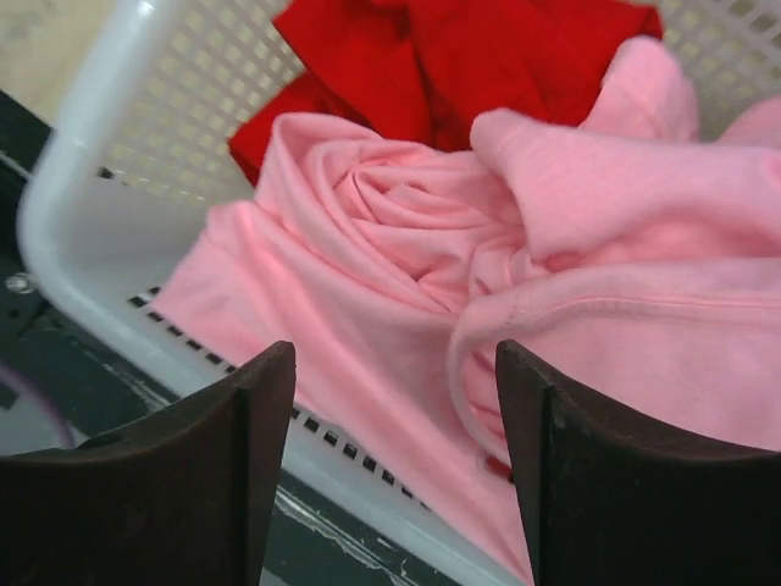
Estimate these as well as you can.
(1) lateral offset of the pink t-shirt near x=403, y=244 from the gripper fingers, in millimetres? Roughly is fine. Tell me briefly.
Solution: Maybe 3 mm right.
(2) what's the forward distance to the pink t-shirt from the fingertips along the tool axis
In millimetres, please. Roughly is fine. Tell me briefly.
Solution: Something like 50 mm.
